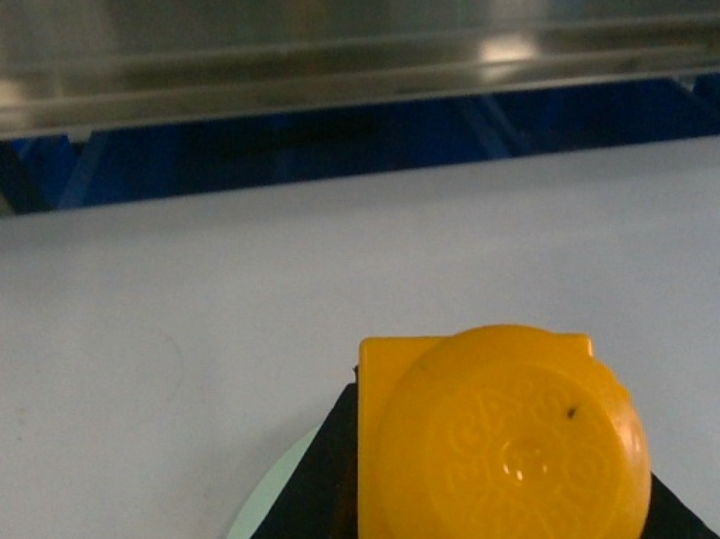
Camera distance of pixel 176,467 in cm?
25.8cm
Determine the distance from pixel 118,532 to pixel 153,344. (Unit: cm)
9.3cm
Which is farther out, pixel 118,532 or pixel 153,344?
pixel 153,344
Checking: how far is pixel 28,277 from pixel 86,446 in cm?
12.0cm
